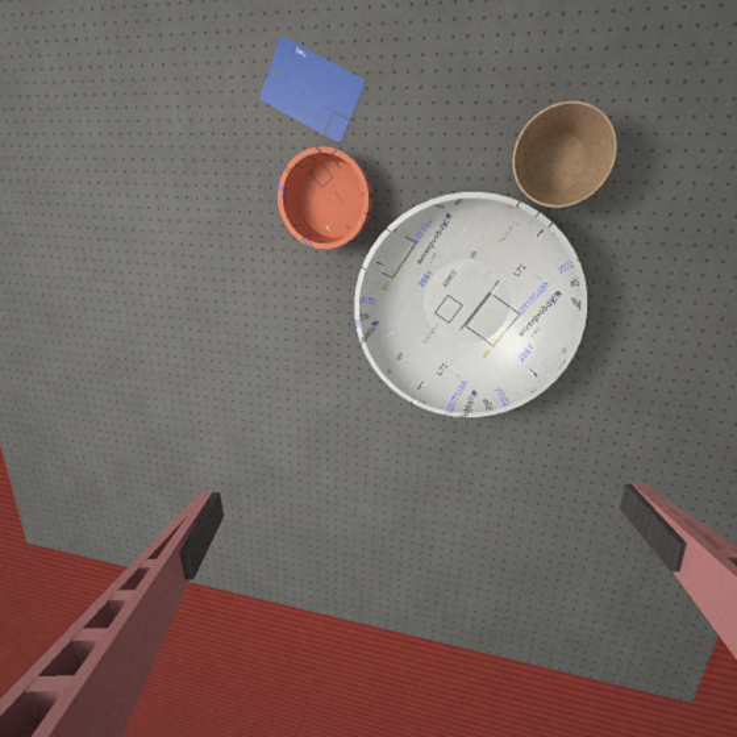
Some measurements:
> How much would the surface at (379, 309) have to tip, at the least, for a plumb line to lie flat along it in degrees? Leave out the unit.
49
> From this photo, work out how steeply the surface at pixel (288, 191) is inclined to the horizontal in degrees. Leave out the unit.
83
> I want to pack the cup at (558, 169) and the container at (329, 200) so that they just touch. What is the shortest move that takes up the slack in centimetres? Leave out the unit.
11.8
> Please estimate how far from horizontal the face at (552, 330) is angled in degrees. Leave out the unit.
39
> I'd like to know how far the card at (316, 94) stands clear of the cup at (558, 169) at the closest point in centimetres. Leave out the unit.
14.7
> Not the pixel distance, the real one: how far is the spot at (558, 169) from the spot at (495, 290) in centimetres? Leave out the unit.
11.0
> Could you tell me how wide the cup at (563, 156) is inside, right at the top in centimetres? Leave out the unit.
6.7
